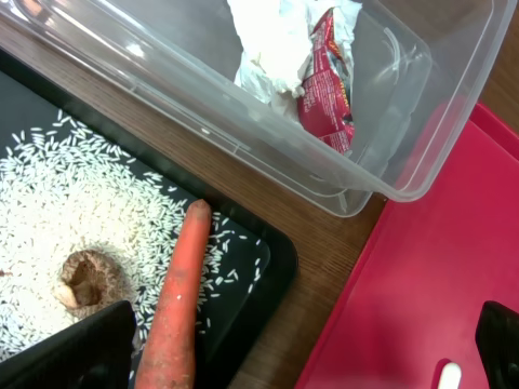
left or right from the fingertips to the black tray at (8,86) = left
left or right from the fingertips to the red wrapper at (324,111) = right
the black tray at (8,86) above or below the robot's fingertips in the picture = above
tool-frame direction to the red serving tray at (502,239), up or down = down
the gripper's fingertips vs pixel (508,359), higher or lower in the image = higher
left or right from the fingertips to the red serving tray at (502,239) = right
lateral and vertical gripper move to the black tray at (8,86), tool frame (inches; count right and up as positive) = [-7.8, 1.4]
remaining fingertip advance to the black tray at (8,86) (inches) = 6.5
